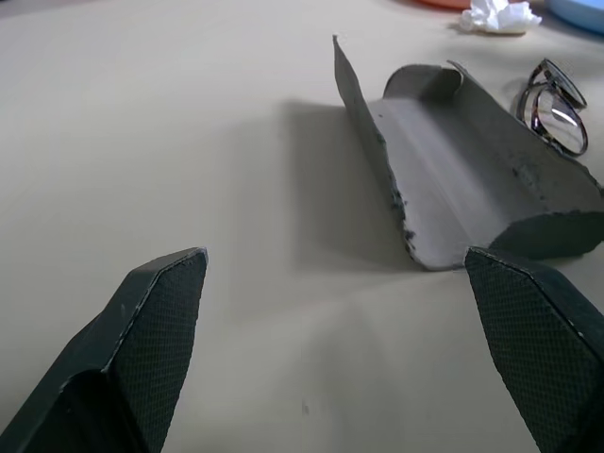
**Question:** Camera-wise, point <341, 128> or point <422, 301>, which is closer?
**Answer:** Point <422, 301>

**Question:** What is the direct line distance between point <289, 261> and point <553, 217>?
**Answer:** 104mm

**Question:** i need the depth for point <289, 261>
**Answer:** 156mm

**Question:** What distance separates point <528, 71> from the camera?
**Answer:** 321mm

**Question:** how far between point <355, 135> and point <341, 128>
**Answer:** 11mm

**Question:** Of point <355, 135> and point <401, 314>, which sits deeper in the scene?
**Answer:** Point <355, 135>

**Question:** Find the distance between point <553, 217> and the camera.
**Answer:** 140mm

